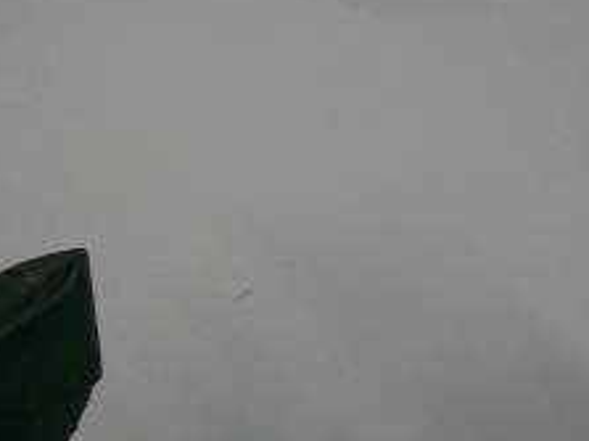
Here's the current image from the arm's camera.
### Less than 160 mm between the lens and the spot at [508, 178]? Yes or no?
no

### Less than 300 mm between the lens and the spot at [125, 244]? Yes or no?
yes

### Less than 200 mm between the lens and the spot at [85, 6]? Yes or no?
no

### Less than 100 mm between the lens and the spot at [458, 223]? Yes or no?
no

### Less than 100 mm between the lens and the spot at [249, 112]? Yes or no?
no

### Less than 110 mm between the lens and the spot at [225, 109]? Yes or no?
no

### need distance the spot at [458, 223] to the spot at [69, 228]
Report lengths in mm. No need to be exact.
140

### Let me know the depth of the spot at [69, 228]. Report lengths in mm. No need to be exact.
214

